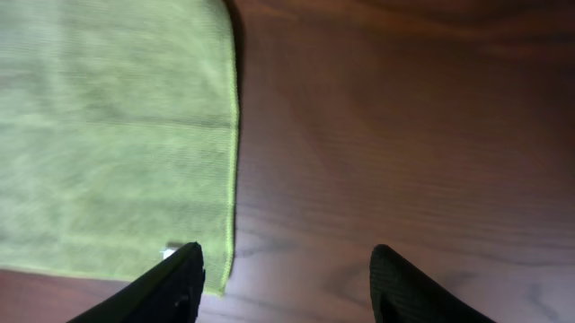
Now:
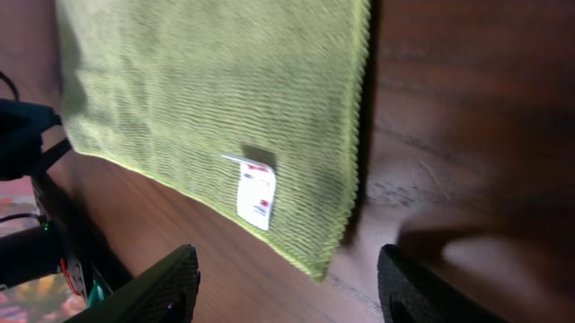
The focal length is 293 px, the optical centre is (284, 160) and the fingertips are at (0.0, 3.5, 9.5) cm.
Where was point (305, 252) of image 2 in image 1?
[211, 282]
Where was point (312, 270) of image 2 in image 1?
[216, 291]
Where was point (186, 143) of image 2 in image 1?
[111, 246]
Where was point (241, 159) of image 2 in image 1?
[165, 251]
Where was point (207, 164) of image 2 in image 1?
[134, 257]
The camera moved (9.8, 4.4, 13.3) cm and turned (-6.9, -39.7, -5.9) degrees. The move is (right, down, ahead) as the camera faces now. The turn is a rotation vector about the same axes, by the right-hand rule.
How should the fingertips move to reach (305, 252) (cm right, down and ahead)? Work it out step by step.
In image 1: (211, 282)
Lens distortion: small
With the camera's turn undone = (211, 282) rotated by (6.9, 39.7, 5.9) degrees = (412, 250)
Shift in x = 412 − 305 = 107 px
Pixels from centre = 412 − 284 = 128 px
Depth = (focal length × move right − pixels from centre × move ahead) / shift = (293 × 9.8 − 128 × 13.3) / 107 = (2871.4 − 1702.4) / 107 = 1169 / 107 = 10.9 cm
Right of the camera = (x − centre x) × depth / focal length = (305 − 284) × 10.9 / 293 = 0.8 cm
Down from the camera = (y − centre y) × depth / focal length = (252 − 160) × 10.9 / 293 = 3.4 cm
From the fingertips = (right, down, depth) − fingertips = (0.8, 3.4, 10.9) − (0.0, 3.5, 9.5) = (0.8, -0.1, 1.4) cm
Between the fingers? maybe
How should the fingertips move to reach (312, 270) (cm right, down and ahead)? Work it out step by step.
In image 1: (216, 291)
Lens distortion: small
With the camera's turn undone = (216, 291) rotated by (6.9, 39.7, 5.9) degrees = (416, 261)
Shift in x = 416 − 312 = 104 px
Pixels from centre = 416 − 284 = 132 px
Depth = (focal length × move right − pixels from centre × move ahead) / shift = (293 × 9.8 − 132 × 13.3) / 104 = (2871.4 − 1755.6) / 104 = 1115.8 / 104 = 10.7 cm
Right of the camera = (x − centre x) × depth / focal length = (312 − 284) × 10.7 / 293 = 1.0 cm
Down from the camera = (y − centre y) × depth / focal length = (270 − 160) × 10.7 / 293 = 4.0 cm
From the fingertips = (right, down, depth) − fingertips = (1.0, 4.0, 10.7) − (0.0, 3.5, 9.5) = (1.0, 0.5, 1.2) cm
Between the fingers? maybe
